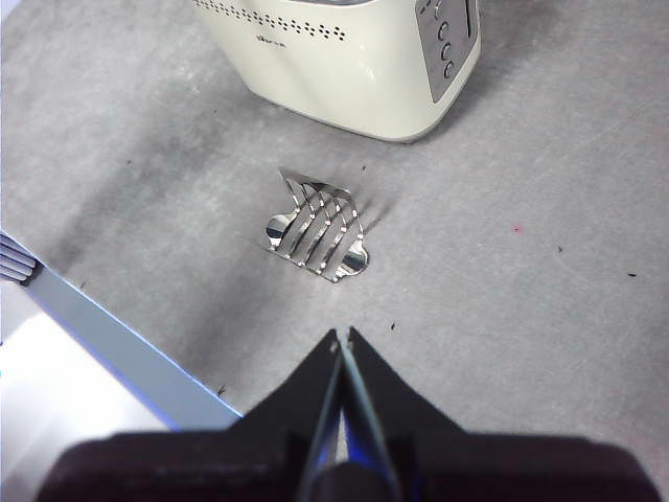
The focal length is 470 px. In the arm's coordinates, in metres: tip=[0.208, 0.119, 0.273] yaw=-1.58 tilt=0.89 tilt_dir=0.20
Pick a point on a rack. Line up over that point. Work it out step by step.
Rack: pixel (314, 225)
Spot straight below the gripper: (430, 454)
Error right in the picture ≈ -0.095 m
Error up in the picture ≈ 0.204 m
Picture right, in the arm's axes = (cos(yaw), sin(yaw)) = (cos(-1.58), sin(-1.58)) = (-0.009, -1.000)
Picture up, in the arm's axes = (-sin(yaw), cos(yaw)) = (1.000, -0.009)
Move = error right × picture right + error up × picture up = -0.095 × (-0.009, -1.000) + 0.204 × (1.000, -0.009) = (0.205, 0.093) m
Goal = tip + move = (0.208, 0.119) + (0.205, 0.093) = (0.413, 0.212) m
Distance to move = √(0.205² + 0.093²) = 0.225 m
Lined up to begin with (within 0.02 m)? 0.225 ≥ 0.02, so no
